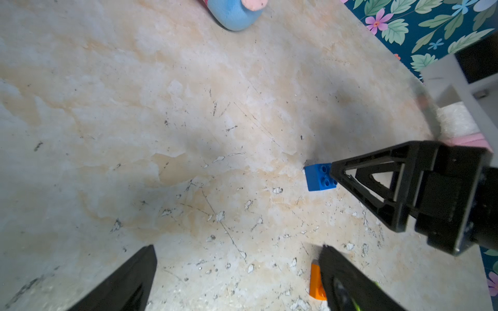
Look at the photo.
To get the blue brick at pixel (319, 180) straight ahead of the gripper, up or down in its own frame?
Down.

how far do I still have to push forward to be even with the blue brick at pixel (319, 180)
~4.7 in.

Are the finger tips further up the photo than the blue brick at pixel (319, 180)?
No.

